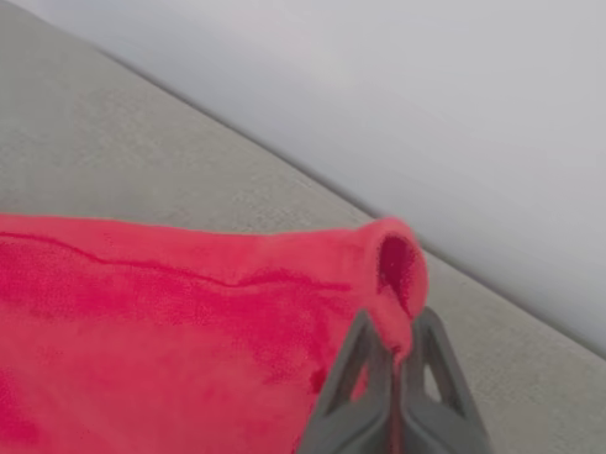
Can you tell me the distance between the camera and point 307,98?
1.644 feet

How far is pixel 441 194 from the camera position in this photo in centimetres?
48.2

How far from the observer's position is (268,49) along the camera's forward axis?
0.487m

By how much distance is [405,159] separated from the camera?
1.570 ft

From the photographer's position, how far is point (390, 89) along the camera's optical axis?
43.3 cm

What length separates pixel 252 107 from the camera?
557 millimetres

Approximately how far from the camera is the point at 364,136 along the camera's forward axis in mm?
489

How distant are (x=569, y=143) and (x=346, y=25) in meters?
0.169

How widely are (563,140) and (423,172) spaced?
0.128m

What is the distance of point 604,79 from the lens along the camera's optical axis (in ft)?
1.055

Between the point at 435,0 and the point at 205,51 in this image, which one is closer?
the point at 435,0

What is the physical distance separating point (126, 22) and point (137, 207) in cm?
27.5

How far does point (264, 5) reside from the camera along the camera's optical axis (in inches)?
17.87

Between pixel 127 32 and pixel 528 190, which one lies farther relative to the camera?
pixel 127 32

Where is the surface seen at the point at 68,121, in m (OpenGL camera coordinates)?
(-0.154, 0.070, -0.430)

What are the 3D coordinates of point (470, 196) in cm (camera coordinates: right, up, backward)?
(12.9, 2.3, -46.2)

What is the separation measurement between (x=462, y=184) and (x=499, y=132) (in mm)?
67

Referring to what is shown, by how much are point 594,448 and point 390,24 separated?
0.908 ft

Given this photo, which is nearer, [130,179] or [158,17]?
[130,179]

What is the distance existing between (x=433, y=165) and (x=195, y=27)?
23.2cm

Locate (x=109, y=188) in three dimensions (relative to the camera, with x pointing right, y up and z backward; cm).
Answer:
(-11.6, 2.4, -39.2)
